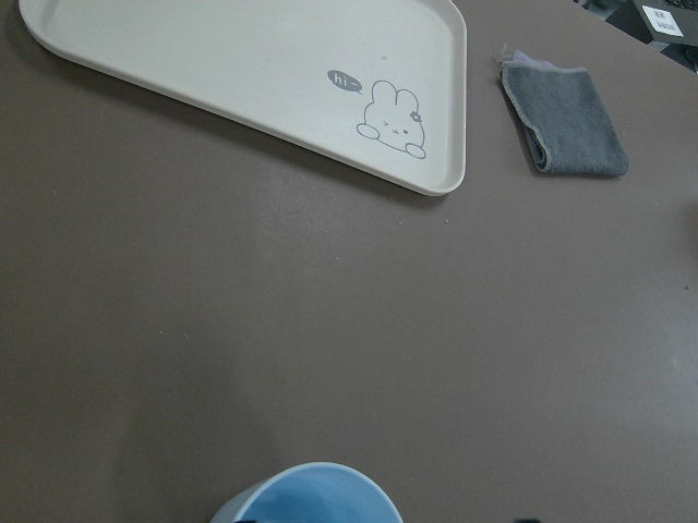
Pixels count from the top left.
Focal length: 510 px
I want the one farther from the camera, pixel x=2, y=224 or pixel x=243, y=173.
pixel x=243, y=173
pixel x=669, y=275 vs pixel x=561, y=475, which is further away
pixel x=669, y=275
How far away does pixel x=563, y=401 sit from the point where this was shot? Report lengths in centimetres. Round it.
38cm
